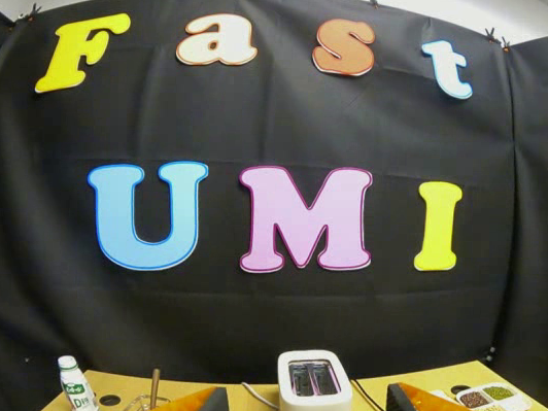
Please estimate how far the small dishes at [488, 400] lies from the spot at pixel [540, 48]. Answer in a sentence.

In the real scene, the small dishes at [488, 400] and the spot at pixel [540, 48] are separated by 51.8 inches, point to point.

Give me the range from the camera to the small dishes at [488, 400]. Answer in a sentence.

The small dishes at [488, 400] has a depth from the camera of 18.8 inches.

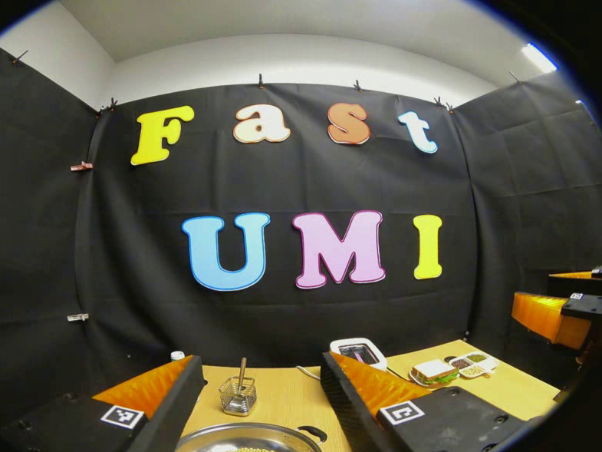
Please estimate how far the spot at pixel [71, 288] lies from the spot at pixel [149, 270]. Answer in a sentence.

In the real scene, the spot at pixel [71, 288] and the spot at pixel [149, 270] are separated by 14.3 inches, point to point.

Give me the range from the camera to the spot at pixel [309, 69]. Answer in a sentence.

The spot at pixel [309, 69] has a depth from the camera of 40.8 inches.

